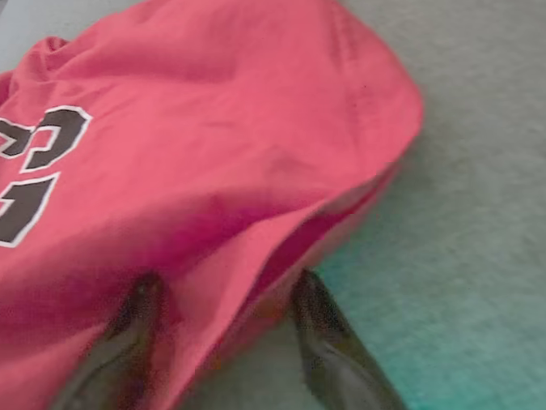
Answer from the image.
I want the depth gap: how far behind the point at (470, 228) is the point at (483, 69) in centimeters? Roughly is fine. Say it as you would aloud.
Three centimetres
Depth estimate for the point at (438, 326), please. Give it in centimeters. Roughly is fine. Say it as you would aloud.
Nine centimetres
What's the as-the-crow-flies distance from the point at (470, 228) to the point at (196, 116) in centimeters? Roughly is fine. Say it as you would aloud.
Ten centimetres
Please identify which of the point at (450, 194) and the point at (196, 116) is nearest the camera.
The point at (450, 194)
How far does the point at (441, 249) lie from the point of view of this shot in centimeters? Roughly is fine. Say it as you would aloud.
Ten centimetres
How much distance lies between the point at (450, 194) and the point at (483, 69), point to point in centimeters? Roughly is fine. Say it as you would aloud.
Five centimetres
